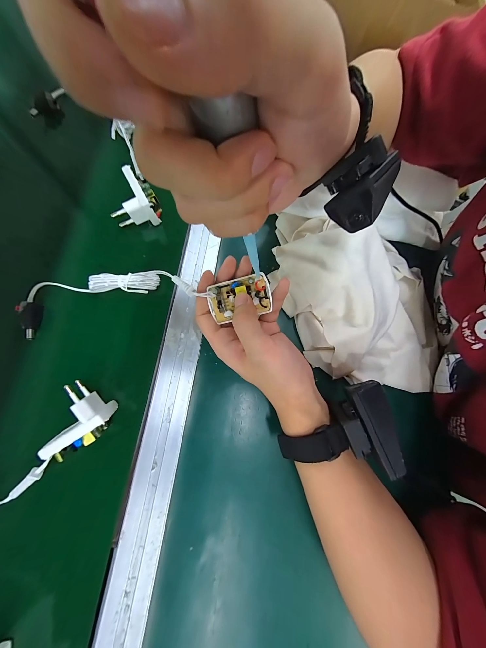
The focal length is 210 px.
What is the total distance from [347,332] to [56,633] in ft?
1.345

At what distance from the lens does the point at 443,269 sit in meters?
0.229

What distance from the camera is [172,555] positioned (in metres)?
0.203

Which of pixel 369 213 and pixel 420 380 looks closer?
pixel 369 213

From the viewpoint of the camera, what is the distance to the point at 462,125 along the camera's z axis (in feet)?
0.586

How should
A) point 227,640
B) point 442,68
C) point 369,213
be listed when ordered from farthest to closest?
point 227,640 > point 442,68 > point 369,213

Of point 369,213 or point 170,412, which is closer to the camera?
point 369,213

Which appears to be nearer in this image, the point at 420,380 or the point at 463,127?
the point at 463,127

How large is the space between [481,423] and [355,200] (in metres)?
0.225

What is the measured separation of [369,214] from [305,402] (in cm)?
14.7

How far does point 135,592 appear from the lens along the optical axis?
20.0 cm

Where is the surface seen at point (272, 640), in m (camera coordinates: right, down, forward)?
(0.028, 0.302, 0.205)

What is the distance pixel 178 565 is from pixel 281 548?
101 millimetres

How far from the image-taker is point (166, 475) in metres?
0.217

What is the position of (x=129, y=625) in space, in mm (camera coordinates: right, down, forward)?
(-102, 272, 194)

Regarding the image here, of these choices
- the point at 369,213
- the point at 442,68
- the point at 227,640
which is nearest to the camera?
the point at 369,213

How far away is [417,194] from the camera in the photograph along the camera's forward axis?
0.267 m

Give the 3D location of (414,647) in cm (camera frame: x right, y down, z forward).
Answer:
(11.8, 22.3, 14.8)

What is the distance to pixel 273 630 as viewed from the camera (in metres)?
0.206

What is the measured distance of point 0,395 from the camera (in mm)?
242

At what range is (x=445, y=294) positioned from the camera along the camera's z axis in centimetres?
21.9

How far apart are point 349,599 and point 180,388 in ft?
0.728

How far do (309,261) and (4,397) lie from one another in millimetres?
369
